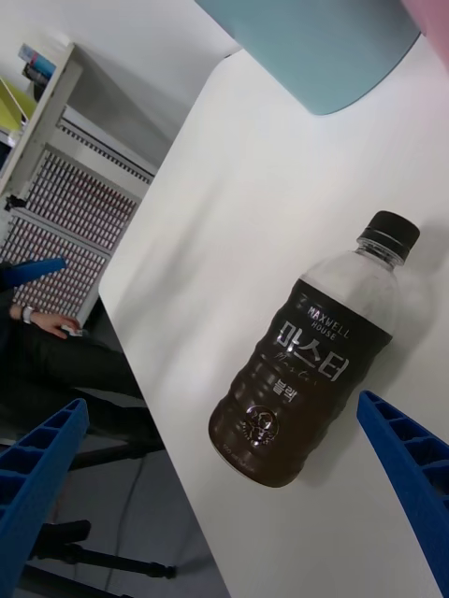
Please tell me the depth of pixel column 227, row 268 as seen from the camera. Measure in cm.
44.6 cm.
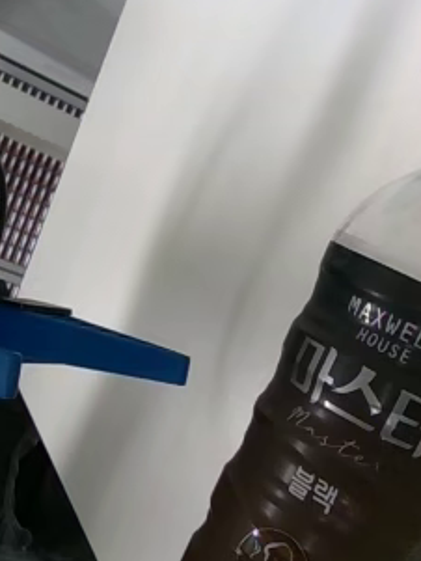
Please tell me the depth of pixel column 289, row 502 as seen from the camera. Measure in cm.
18.9 cm.
